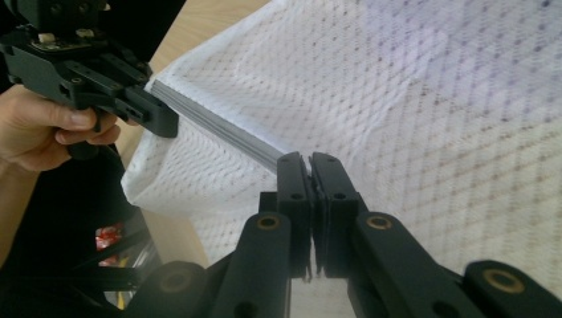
Operator: Please report the distance between the lens and the zipper at pixel 219,126.
[A] 4.5 centimetres [B] 8.2 centimetres [C] 15.2 centimetres [D] 2.4 centimetres
Robot: C
Operator: Give the depth of point 391,47 relative to the camera.
[A] 8.2 centimetres [B] 15.0 centimetres [C] 27.3 centimetres
Robot: B
Operator: Distance from the zipper at pixel 219,126 to point 488,123?
[A] 12.2 centimetres [B] 6.6 centimetres [C] 22.6 centimetres [D] 3.5 centimetres
Robot: A
Operator: Estimate the distance that separates point 309,74 and point 473,174.
[A] 5.7 centimetres [B] 11.4 centimetres
Robot: B
